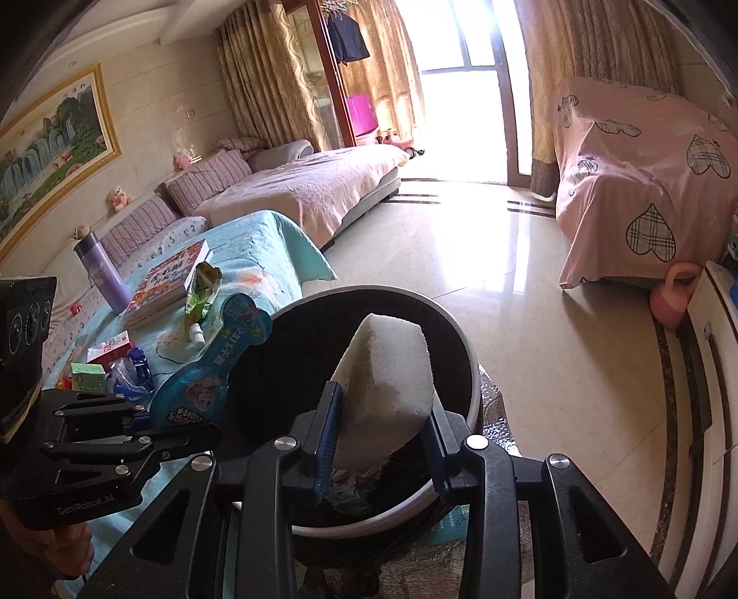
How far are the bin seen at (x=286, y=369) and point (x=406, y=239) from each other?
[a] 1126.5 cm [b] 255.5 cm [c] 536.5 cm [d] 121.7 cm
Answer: d
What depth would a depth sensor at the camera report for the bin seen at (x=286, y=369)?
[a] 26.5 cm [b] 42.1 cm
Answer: a
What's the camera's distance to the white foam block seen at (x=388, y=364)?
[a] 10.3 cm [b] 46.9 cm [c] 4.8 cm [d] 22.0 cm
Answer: a
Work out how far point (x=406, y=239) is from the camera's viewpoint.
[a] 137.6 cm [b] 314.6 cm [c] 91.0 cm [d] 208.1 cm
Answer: a
